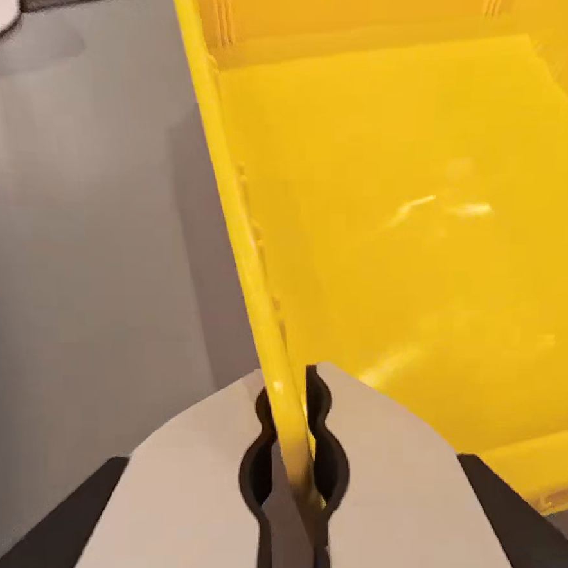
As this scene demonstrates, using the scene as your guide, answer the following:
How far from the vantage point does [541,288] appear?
0.230 meters

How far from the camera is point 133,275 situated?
25.4 centimetres

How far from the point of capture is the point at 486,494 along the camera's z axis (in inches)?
3.11

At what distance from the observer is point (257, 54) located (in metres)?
0.317

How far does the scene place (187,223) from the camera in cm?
27.4

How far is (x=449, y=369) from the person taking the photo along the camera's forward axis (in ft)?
0.676

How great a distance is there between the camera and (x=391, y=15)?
0.326 meters

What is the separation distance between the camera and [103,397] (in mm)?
212

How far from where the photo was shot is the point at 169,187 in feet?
0.955
